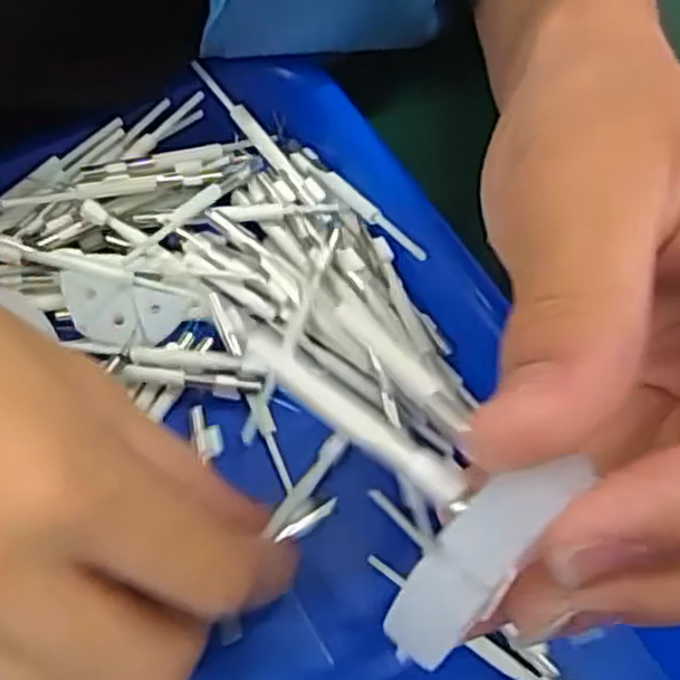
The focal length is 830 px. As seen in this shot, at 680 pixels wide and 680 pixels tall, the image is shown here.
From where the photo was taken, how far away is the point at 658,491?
0.347 ft

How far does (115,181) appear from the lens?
0.854ft

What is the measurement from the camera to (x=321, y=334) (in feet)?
0.835

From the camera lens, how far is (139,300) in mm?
254

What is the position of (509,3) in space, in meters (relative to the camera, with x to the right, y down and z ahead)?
(0.047, -0.094, 0.250)

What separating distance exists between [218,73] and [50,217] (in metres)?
0.072

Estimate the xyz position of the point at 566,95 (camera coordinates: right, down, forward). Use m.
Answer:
(0.042, -0.046, 0.166)

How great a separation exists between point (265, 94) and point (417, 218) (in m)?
0.066

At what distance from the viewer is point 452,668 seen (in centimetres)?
22.1

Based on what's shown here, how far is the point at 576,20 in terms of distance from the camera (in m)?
0.202

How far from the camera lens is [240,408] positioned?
0.821 feet

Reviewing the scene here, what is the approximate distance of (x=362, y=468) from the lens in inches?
9.57

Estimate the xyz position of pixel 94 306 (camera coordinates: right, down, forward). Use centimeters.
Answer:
(-7.6, -1.0, 25.2)

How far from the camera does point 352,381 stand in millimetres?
251

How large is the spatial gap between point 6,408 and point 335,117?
15.3cm
